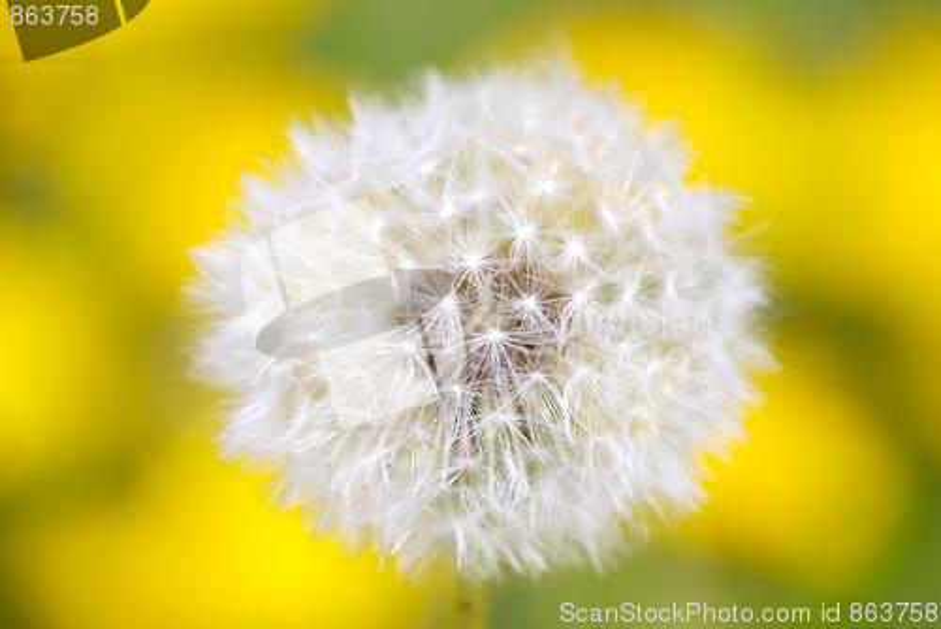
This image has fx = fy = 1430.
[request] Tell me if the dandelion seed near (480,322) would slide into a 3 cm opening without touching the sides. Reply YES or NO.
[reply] NO
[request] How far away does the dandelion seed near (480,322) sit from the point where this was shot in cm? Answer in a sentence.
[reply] The distance between the lens and the dandelion seed near (480,322) is 10.9 cm.
